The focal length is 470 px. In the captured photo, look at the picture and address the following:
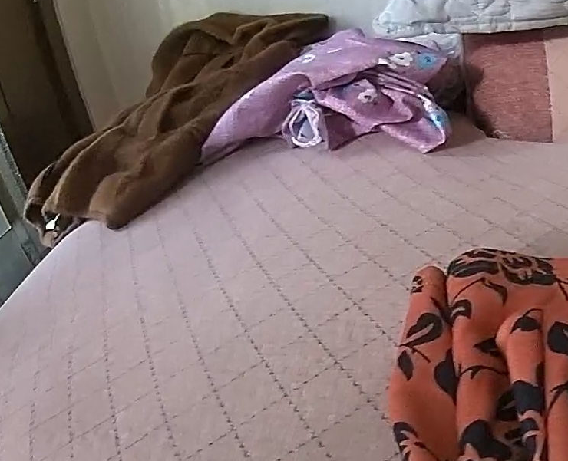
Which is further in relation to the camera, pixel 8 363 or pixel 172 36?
pixel 172 36

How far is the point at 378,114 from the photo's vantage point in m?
0.494

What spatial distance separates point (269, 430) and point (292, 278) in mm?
137

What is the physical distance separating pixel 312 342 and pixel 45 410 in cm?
20.4

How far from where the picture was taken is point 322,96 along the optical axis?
51.2 centimetres

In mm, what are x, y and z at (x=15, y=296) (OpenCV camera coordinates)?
(-338, 56, 517)

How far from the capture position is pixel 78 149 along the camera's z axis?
0.680 m

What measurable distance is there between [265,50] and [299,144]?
245 millimetres

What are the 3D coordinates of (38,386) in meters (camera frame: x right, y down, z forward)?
(-0.202, 0.106, 0.325)

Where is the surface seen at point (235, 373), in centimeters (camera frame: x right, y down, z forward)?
(-3.0, 8.2, 26.8)

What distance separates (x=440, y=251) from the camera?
12.79 inches

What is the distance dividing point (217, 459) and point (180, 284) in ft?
0.624

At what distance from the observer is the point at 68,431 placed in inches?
10.53

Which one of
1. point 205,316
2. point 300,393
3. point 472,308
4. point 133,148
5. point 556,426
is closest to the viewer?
point 556,426

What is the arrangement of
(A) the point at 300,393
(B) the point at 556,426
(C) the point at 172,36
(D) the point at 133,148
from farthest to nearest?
(C) the point at 172,36, (D) the point at 133,148, (A) the point at 300,393, (B) the point at 556,426

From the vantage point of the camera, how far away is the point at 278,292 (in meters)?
0.331

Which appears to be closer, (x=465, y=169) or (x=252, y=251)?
(x=252, y=251)

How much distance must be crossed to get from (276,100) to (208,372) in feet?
1.140

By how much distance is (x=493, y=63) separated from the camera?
1.734 feet

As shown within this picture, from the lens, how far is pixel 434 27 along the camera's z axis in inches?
19.22

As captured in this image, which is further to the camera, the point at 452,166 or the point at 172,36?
the point at 172,36

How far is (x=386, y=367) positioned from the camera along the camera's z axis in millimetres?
238

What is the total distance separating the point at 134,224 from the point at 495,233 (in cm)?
39.4
